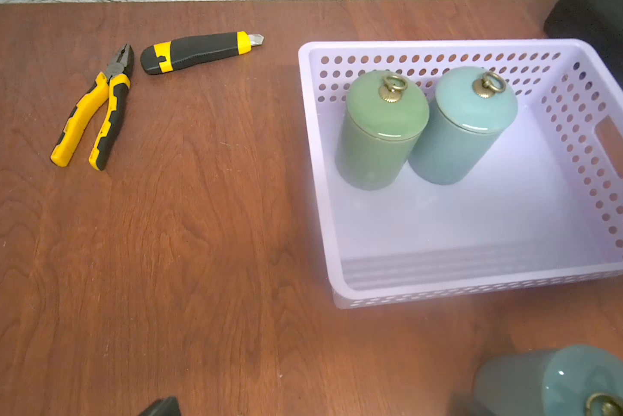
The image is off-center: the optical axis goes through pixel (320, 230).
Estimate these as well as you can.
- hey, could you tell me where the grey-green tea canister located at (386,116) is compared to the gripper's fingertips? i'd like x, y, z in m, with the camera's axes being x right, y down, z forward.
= (0.063, -0.155, 0.165)
